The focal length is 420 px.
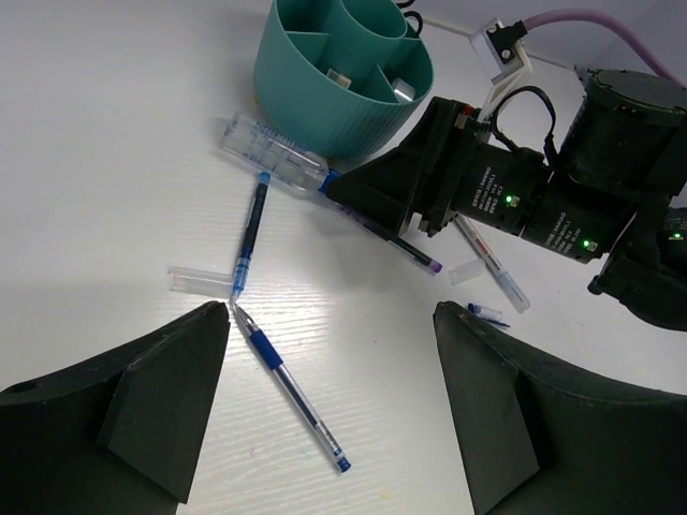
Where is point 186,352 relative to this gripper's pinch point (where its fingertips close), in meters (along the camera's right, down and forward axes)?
(-0.037, 0.008, -0.038)

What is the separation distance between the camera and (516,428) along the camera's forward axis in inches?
3.12

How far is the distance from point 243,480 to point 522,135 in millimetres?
546

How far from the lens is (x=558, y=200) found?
0.279 meters

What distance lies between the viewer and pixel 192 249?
30.4 centimetres

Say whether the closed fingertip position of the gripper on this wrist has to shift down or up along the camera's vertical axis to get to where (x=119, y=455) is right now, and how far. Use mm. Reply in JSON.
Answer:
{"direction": "down", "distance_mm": 20}

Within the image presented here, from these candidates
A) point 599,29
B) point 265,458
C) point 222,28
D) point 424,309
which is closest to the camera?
point 265,458

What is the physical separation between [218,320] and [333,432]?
18.5cm

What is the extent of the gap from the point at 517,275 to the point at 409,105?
0.223 metres

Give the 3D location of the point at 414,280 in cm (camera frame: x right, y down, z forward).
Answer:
(6.2, 1.6, 38.4)

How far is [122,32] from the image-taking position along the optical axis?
14.13 inches

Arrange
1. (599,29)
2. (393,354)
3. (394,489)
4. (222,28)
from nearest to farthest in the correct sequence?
1. (394,489)
2. (393,354)
3. (222,28)
4. (599,29)

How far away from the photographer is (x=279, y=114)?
354 mm

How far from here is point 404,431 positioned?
0.315m

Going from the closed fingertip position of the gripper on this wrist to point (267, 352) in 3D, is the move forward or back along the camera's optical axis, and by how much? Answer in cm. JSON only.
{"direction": "forward", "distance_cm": 13.9}

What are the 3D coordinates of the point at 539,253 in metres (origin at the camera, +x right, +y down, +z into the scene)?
(0.223, -0.011, 0.483)

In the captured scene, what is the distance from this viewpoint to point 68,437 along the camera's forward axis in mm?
65

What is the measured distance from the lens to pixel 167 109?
1.133ft

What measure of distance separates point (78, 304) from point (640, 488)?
0.945ft

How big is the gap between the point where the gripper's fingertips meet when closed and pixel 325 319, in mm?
180

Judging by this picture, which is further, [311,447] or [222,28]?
[222,28]

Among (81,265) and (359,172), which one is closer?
(81,265)

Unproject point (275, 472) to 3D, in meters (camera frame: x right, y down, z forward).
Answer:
(-0.045, 0.133, 0.265)

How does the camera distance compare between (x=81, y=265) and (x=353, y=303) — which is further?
(x=353, y=303)

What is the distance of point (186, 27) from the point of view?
0.395 metres

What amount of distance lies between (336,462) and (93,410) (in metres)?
0.241

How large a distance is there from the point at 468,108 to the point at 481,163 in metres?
0.038
